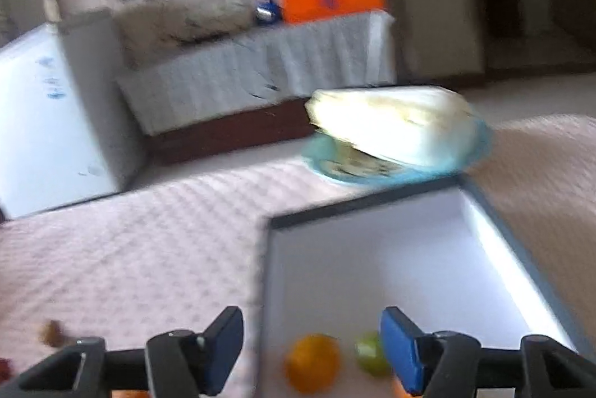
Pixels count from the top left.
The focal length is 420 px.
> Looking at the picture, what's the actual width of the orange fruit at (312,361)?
3.2cm
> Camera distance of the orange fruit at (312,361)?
22.4cm
